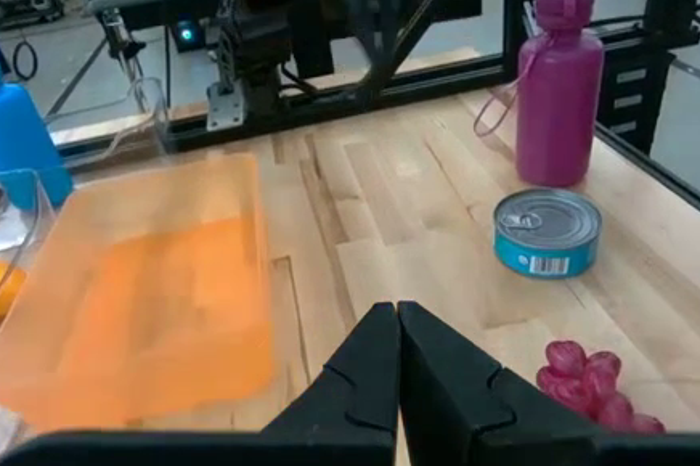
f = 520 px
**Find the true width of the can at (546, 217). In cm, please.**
7.8 cm

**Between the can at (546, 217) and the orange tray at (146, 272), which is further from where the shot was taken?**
the orange tray

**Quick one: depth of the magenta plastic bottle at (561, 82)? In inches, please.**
17.8 in

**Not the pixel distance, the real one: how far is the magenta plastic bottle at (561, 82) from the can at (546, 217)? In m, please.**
0.122 m

